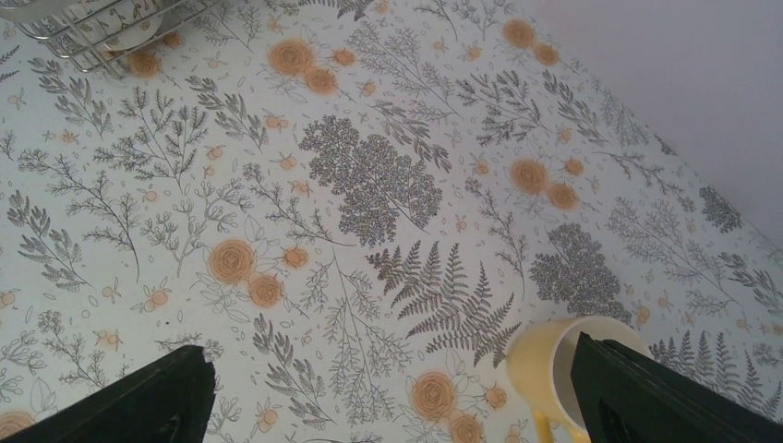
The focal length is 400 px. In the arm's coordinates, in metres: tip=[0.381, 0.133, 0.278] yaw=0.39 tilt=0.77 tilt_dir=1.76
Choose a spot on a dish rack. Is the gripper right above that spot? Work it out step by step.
Dish rack: at (55, 28)
Spot straight below the gripper: (346, 354)
Gap right in the picture ≈ -0.254 m
Gap up in the picture ≈ 0.258 m
Picture right, in the arm's axes = (cos(yaw), sin(yaw)) = (cos(0.39), sin(0.39)) = (0.925, 0.380)
Picture up, in the arm's axes = (-sin(yaw), cos(yaw)) = (-0.380, 0.925)
Move = gap right * picture right + gap up * picture up = -0.254 * (0.925, 0.380) + 0.258 * (-0.380, 0.925) = (-0.333, 0.142) m
Goal = tip + move = (0.381, 0.133) + (-0.333, 0.142) = (0.048, 0.275) m
Length of the move = sqrt((-0.333)^2 + 0.142^2) = 0.362 m
Lined up (within 0.02 m)? 0.362 >= 0.02, so no
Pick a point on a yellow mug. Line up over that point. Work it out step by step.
Yellow mug: at (539, 359)
Spot straight below the gripper: (346, 354)
Gap right in the picture ≈ 0.136 m
Gap up in the picture ≈ -0.002 m
Picture right, in the arm's axes = (cos(yaw), sin(yaw)) = (cos(0.39), sin(0.39)) = (0.925, 0.380)
Picture up, in the arm's axes = (-sin(yaw), cos(yaw)) = (-0.380, 0.925)
Move = gap right * picture right + gap up * picture up = 0.136 * (0.925, 0.380) + (-0.002) * (-0.380, 0.925) = (0.127, 0.050) m
Goal = tip + move = (0.381, 0.133) + (0.127, 0.050) = (0.508, 0.183) m
Length of the move = sqrt(0.127^2 + 0.050^2) = 0.136 m
Lined up to begin with (within 0.02 m)? 0.136 >= 0.02, so no
